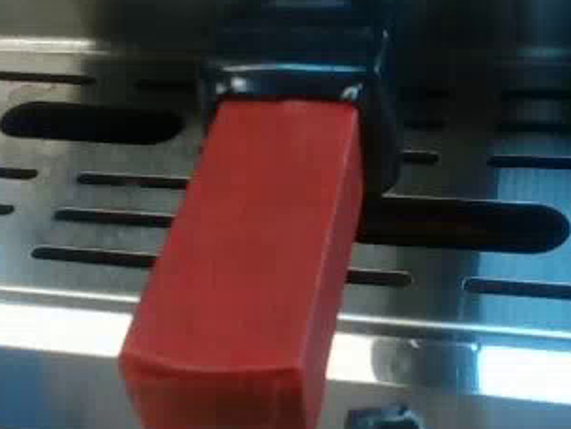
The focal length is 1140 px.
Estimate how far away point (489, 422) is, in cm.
24.7
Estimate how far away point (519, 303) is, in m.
0.256
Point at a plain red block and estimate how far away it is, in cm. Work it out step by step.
Pixel: (231, 333)
Endpoints: (162, 251), (343, 287)
Apparent size = √((343 − 162)² + (287 − 251)²) = 185 px
Real size ≈ 2.2 cm
Depth = focal length × real size ÷ apparent size = 1140 × 2.2 ÷ 185 = 13.6 cm
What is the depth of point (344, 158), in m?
0.144
